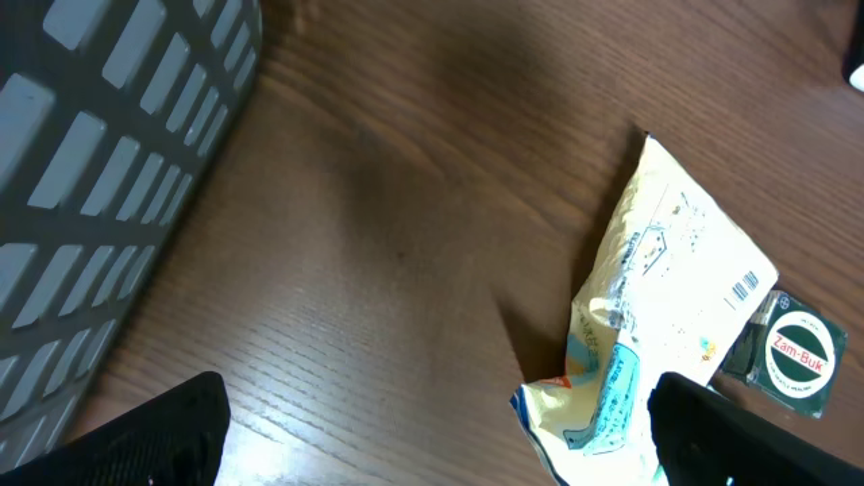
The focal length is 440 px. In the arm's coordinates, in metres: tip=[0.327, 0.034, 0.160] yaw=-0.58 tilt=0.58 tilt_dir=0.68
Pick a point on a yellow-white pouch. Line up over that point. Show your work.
Yellow-white pouch: pixel (682, 278)
Going straight down, the gripper lands at: (377, 325)
Gap right in the picture ≈ 0.169 m
Gap up in the picture ≈ 0.029 m
Picture right, in the arm's axes = (cos(yaw), sin(yaw)) = (cos(-0.58), sin(-0.58)) = (0.836, -0.548)
Picture up, in the arm's axes = (-sin(yaw), cos(yaw)) = (0.548, 0.836)
Move = gap right × picture right + gap up × picture up = 0.169 × (0.836, -0.548) + 0.029 × (0.548, 0.836) = (0.157, -0.068) m
Goal = tip + move = (0.327, 0.034) + (0.157, -0.068) = (0.484, -0.034) m
Distance to move = √(0.157² + (-0.068)²) = 0.171 m
Lined up to begin with (within 0.02 m)? 0.171 ≥ 0.02, so no
